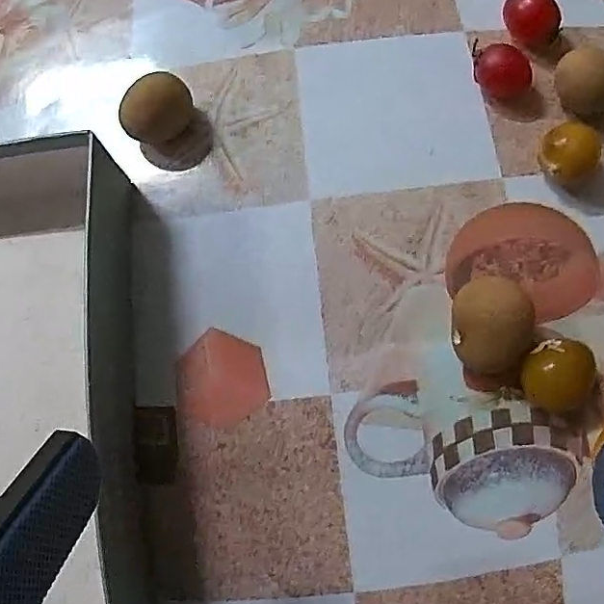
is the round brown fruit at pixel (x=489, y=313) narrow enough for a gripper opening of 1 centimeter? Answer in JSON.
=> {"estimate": false}
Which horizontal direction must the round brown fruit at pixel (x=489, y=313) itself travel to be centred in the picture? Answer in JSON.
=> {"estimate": "left"}
